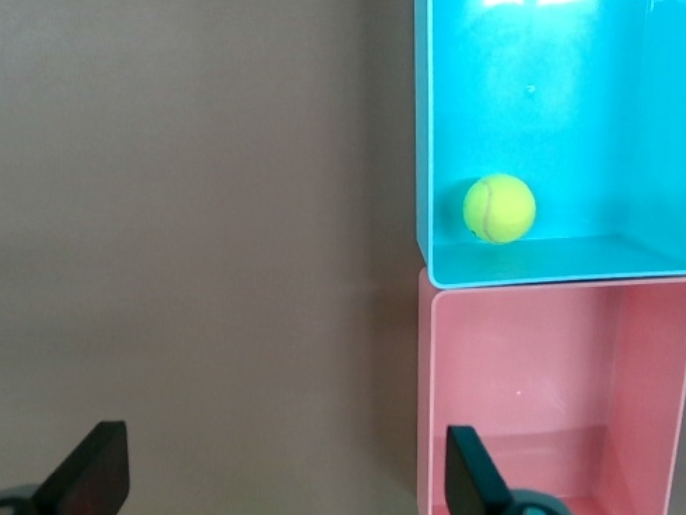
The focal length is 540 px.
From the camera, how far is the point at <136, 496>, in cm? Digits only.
62.6
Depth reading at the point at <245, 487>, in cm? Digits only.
63.2
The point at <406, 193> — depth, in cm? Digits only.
54.4
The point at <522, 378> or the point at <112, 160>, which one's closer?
point at <112, 160>
